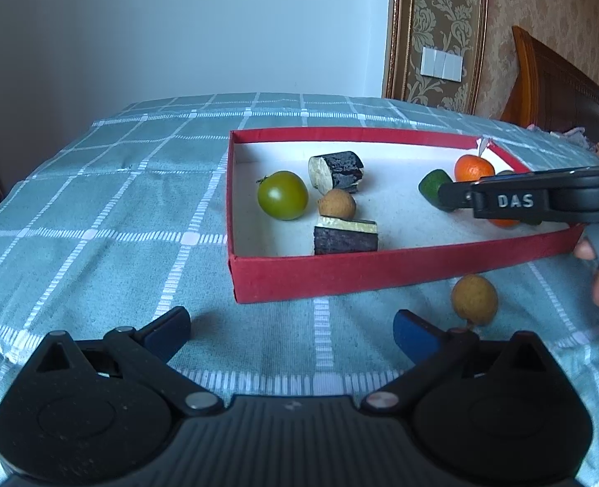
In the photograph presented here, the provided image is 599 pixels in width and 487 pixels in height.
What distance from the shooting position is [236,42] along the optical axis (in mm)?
647

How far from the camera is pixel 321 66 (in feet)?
2.439

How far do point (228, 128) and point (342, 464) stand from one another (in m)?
0.408

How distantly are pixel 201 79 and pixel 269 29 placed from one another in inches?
8.56

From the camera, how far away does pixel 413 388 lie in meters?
0.065

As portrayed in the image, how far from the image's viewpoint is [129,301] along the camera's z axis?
0.157 metres

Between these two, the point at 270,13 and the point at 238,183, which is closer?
the point at 238,183

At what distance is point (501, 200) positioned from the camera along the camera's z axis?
0.128m

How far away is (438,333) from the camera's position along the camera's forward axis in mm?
100

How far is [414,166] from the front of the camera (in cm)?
30.2

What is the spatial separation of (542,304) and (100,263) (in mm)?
306

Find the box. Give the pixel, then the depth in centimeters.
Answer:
(343, 273), 15.4 centimeters

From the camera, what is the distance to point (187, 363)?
0.131 metres

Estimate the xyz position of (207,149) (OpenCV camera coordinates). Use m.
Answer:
(-0.103, -0.106, 0.326)

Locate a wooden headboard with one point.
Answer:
(558, 86)

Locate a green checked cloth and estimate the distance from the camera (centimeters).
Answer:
(95, 206), 22.9 centimeters

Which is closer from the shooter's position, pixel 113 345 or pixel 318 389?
pixel 113 345

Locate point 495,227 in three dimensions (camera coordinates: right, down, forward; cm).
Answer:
(17.0, -1.3, 22.9)

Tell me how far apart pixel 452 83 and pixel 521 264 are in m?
0.851

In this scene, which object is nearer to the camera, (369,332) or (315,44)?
(369,332)
